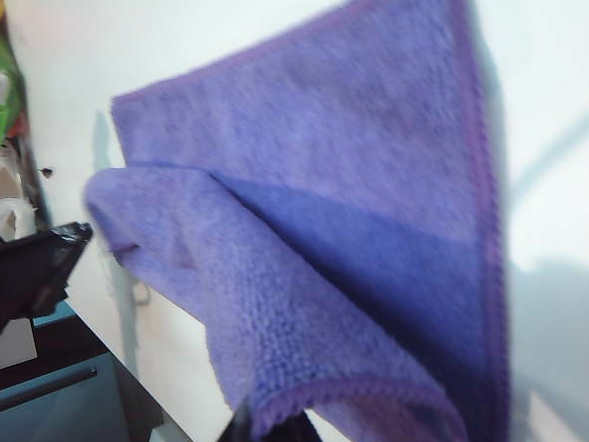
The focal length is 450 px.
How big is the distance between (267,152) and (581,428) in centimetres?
13.7

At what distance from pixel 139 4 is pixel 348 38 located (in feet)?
0.623

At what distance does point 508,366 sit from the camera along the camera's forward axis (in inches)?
4.78

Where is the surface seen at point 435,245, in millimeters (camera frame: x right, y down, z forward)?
(41, 7, 129)

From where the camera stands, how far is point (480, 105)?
11.1 cm

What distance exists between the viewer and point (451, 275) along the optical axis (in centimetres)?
12.7

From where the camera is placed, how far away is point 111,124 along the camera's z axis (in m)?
0.371

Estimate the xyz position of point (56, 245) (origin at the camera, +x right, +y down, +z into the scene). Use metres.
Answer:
(-0.163, 0.017, 0.317)

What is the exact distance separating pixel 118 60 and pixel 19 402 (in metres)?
3.441

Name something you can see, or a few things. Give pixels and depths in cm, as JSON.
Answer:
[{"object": "cloth", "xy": [313, 221], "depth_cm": 17.2}]

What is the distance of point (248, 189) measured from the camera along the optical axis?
0.668 feet

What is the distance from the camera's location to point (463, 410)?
0.437 feet

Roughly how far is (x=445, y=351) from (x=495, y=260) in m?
0.034

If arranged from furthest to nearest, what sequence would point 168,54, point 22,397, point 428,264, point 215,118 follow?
1. point 22,397
2. point 168,54
3. point 215,118
4. point 428,264

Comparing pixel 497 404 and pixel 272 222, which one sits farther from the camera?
pixel 272 222

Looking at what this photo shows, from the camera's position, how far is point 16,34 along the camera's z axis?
64.0cm

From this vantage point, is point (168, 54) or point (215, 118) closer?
point (215, 118)

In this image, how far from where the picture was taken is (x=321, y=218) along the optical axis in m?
0.168
